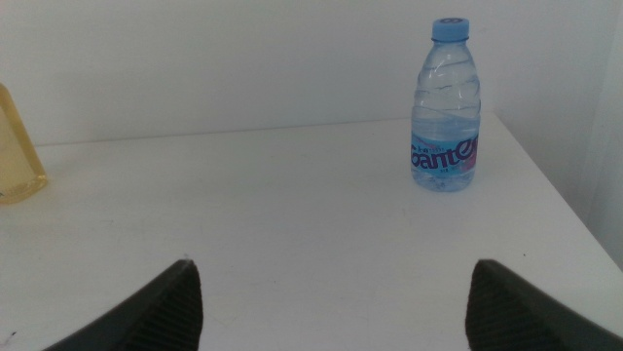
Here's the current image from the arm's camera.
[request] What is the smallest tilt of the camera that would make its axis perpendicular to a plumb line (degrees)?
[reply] about 30°
